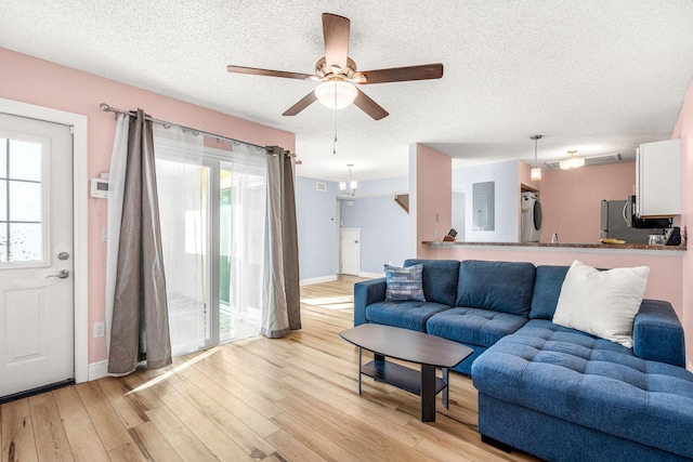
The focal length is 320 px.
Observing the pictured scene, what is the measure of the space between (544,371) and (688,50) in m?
2.50

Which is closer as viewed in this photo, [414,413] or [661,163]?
[414,413]

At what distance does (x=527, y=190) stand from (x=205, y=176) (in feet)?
19.0

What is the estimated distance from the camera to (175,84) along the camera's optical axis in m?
2.88

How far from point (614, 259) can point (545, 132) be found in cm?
174

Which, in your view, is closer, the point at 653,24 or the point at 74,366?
the point at 653,24

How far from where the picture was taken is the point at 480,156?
5500 millimetres

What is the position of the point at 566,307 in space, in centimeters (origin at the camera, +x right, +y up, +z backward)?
(168, -59, -248)

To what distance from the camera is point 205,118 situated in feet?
11.2

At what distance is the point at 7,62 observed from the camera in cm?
231

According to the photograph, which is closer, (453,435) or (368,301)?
(453,435)

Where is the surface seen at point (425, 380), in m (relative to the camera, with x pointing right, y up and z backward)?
(0.50, -0.95, -2.07)

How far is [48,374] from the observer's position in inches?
98.4

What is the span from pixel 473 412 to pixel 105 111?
3.69m

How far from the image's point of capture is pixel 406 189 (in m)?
7.43

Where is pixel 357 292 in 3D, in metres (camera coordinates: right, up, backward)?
(0.12, -0.66, -3.47)

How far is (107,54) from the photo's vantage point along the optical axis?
239 cm

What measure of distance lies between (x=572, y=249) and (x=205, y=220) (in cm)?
409

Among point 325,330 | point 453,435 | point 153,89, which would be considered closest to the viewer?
point 453,435

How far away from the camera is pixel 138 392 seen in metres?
2.45

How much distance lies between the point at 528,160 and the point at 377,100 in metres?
3.97

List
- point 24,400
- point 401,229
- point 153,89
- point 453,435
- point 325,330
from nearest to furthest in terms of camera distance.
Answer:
point 453,435
point 24,400
point 153,89
point 325,330
point 401,229

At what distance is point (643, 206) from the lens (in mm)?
3256
